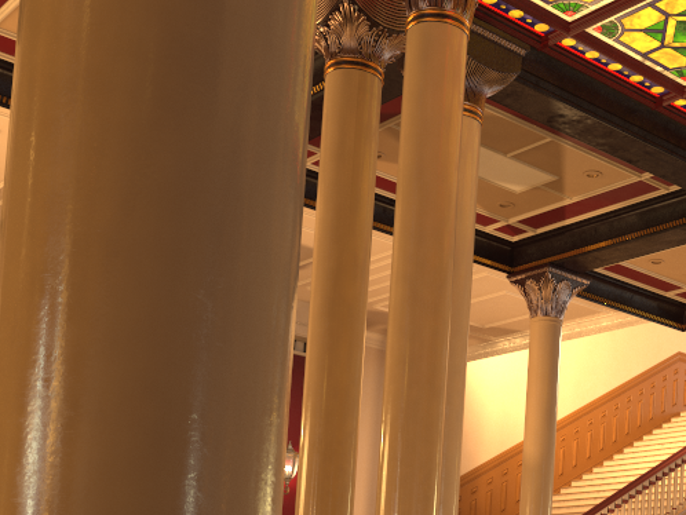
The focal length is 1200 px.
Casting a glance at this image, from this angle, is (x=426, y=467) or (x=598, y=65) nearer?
(x=426, y=467)

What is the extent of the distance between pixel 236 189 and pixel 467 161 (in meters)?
6.92

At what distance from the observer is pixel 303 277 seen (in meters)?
15.7

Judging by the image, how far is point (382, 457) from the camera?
21.8ft

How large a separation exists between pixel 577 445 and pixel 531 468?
25.7 feet

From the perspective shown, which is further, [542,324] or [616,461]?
[616,461]

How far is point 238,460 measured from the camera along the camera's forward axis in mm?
1400

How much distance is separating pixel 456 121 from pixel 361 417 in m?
10.9

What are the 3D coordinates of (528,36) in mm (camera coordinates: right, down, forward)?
(1299, -1535, 9052)

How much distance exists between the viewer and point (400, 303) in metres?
6.84

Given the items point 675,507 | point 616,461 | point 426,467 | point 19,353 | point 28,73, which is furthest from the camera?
point 616,461

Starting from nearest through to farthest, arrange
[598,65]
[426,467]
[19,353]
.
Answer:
[19,353]
[426,467]
[598,65]

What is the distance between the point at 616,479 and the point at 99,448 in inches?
729

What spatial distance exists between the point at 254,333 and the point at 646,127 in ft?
28.9

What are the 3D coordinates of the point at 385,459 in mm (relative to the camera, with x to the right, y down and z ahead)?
(218, 1080, 6604)

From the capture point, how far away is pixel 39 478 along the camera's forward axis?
1352 mm

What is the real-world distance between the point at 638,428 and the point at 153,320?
20.6 metres

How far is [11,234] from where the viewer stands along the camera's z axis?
1.49 metres

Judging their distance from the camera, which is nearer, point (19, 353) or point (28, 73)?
point (19, 353)

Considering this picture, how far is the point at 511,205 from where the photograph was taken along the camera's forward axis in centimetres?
1229

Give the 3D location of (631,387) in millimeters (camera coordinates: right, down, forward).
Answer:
(5092, 2181, 21113)

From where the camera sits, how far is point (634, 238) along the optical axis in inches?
473

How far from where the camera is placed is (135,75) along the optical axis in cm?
147
